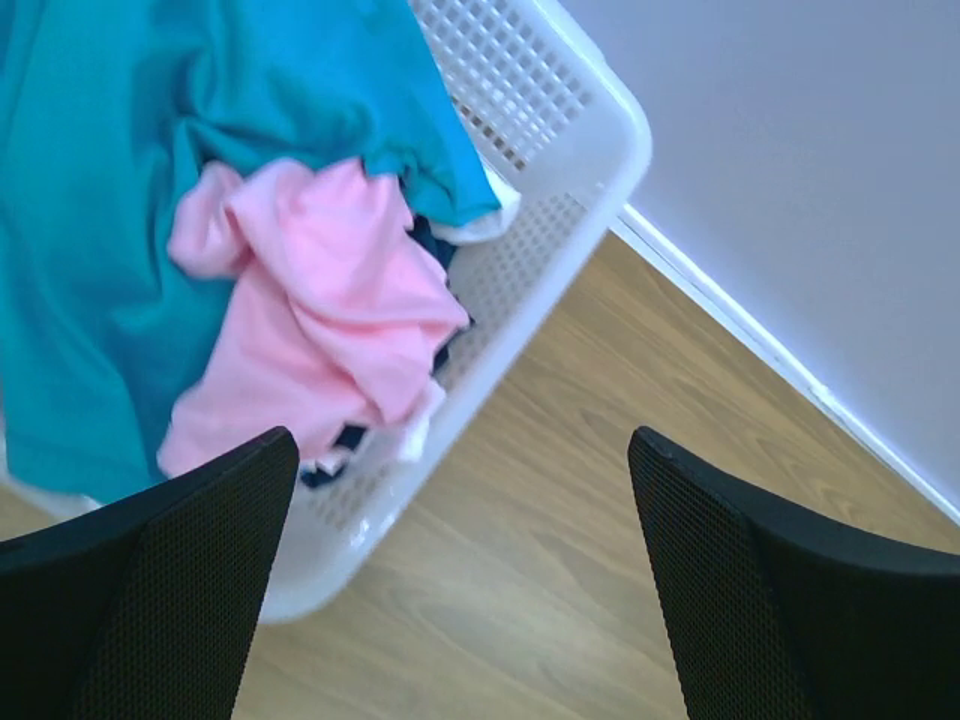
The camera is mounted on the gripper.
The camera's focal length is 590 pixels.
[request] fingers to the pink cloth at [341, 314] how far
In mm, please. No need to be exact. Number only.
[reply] 98
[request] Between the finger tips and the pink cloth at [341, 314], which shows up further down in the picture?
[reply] the finger tips
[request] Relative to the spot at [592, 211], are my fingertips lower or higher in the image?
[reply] lower
